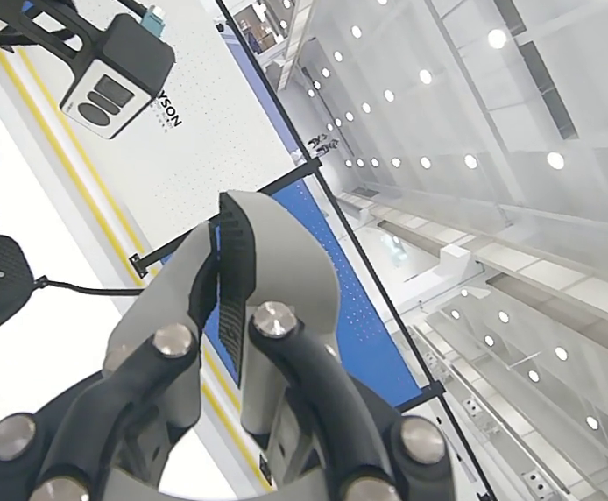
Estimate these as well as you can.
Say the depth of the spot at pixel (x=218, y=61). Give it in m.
1.268
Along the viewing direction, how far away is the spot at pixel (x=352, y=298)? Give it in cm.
163.7
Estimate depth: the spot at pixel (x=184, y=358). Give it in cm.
7.9
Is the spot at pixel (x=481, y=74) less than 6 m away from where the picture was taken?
Yes
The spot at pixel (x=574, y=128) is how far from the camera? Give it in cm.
310.1
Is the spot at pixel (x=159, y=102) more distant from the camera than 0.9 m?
Yes
